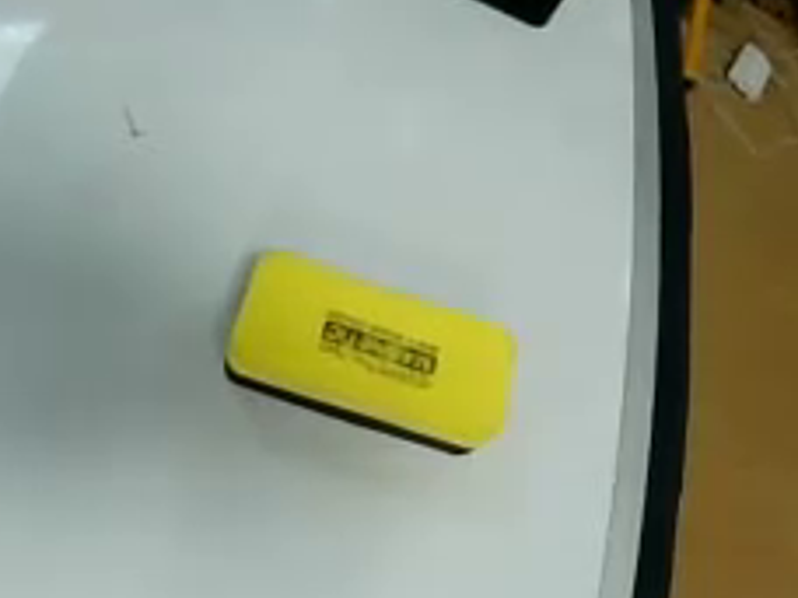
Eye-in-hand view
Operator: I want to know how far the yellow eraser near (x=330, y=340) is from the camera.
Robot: It's about 27.6cm away.
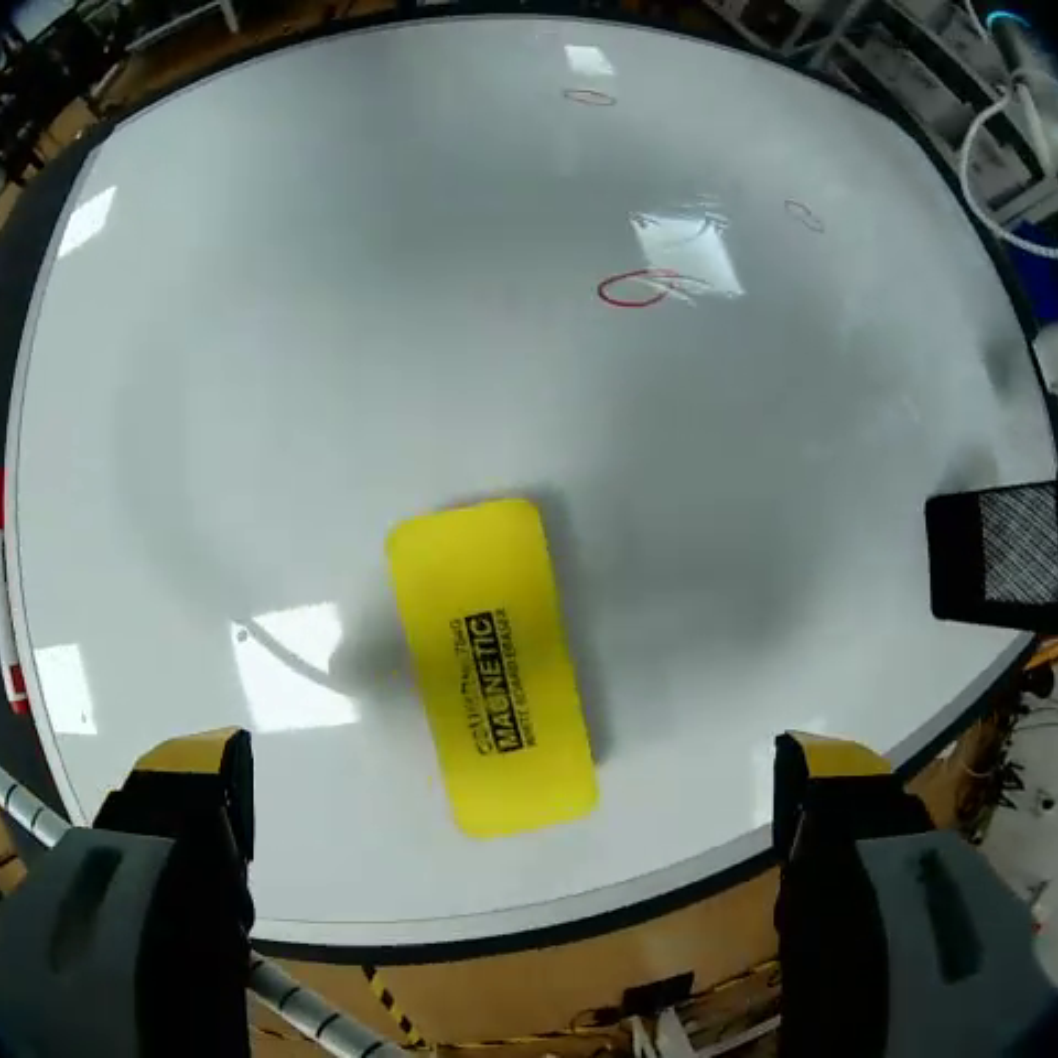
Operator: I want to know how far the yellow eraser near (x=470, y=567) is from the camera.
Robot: It's about 13.9cm away.
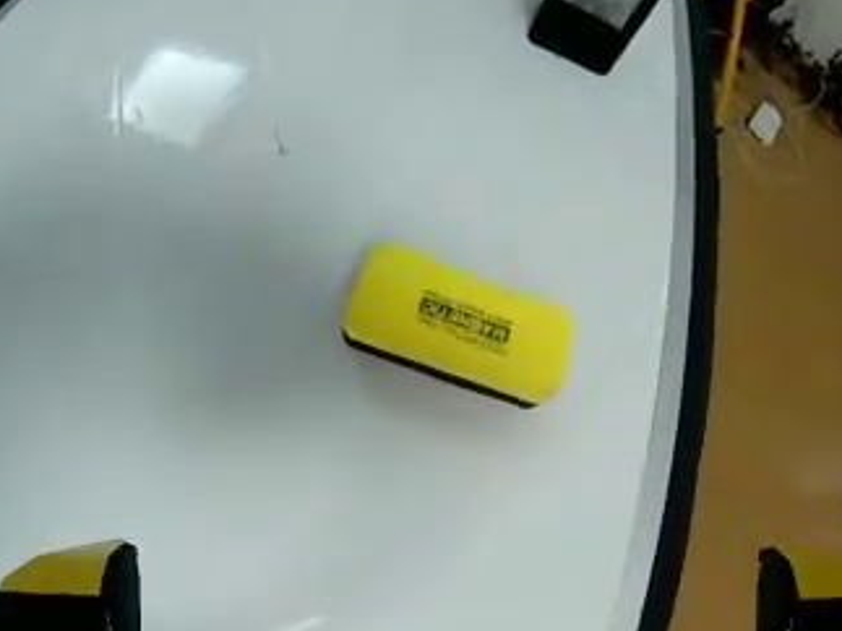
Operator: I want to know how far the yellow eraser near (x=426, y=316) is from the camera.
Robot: It's about 25.7cm away.
